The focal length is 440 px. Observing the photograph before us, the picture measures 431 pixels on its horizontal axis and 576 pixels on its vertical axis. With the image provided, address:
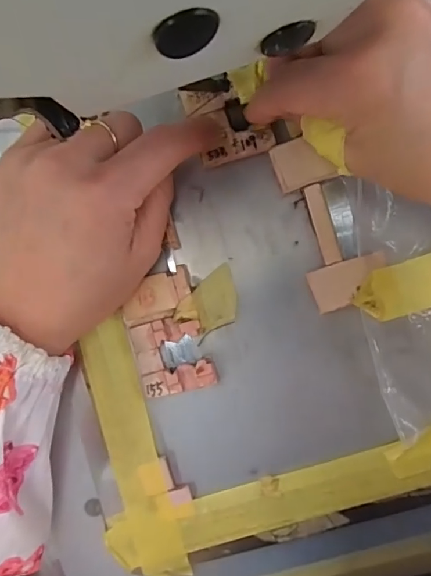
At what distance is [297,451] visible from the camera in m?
0.221

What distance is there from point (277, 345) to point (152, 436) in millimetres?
77

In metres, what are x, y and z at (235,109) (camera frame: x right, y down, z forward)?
(0.010, -0.086, 0.213)

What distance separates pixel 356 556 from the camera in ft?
0.714

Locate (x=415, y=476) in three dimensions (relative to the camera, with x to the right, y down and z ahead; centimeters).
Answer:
(9.6, 9.0, 21.0)

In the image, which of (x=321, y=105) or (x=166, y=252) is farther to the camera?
(x=166, y=252)

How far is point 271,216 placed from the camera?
0.716ft

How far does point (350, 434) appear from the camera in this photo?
0.723ft

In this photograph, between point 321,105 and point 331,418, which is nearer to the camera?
point 321,105

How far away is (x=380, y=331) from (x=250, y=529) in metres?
0.117

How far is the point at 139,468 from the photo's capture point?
218 millimetres

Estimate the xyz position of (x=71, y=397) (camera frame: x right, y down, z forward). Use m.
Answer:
(-0.073, 0.056, 0.223)

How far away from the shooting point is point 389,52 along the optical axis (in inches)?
5.49

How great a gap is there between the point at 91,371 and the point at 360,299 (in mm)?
135

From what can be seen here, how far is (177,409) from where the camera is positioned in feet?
0.722

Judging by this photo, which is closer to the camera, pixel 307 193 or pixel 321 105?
pixel 321 105

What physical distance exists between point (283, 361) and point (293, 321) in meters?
0.020

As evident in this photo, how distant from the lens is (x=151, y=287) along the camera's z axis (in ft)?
0.713

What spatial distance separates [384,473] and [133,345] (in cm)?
13.7

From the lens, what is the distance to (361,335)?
0.713 feet

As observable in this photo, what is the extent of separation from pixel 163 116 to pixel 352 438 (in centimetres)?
18.6
